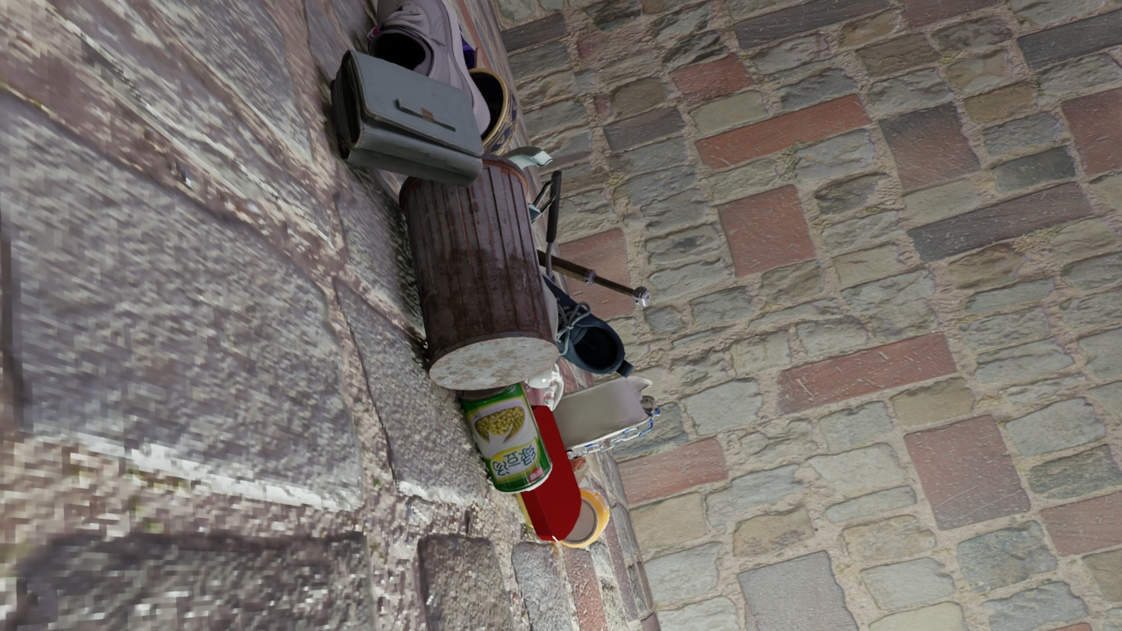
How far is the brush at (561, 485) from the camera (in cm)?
97.7
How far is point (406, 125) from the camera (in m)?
0.678
